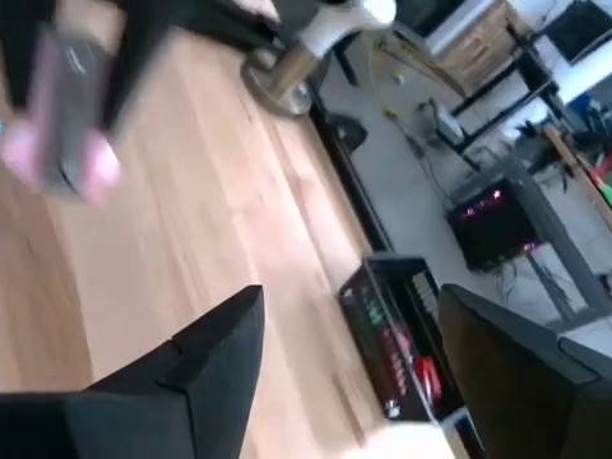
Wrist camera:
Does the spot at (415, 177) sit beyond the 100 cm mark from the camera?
yep
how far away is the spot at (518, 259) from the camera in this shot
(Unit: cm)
285
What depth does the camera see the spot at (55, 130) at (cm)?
14
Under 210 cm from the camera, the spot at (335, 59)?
nope
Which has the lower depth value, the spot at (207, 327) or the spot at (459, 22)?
spot at (207, 327)
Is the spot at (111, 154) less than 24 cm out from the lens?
yep
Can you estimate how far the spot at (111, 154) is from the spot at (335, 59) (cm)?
333
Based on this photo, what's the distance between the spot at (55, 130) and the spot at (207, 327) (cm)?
10
